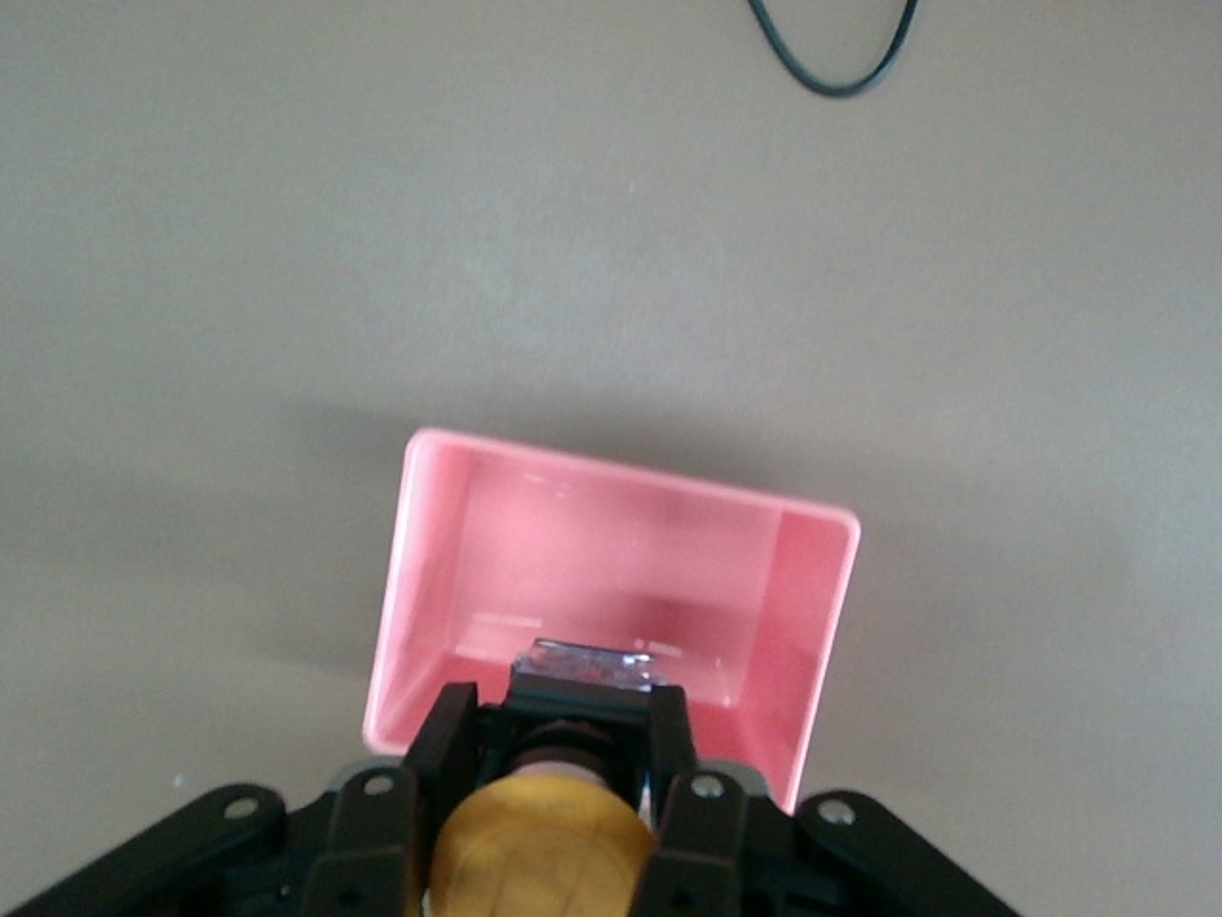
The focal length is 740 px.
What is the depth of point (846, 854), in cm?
9.9
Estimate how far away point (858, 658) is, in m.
0.310
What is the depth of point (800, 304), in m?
0.292
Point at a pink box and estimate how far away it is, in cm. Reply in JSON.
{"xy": [524, 543], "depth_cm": 30.4}
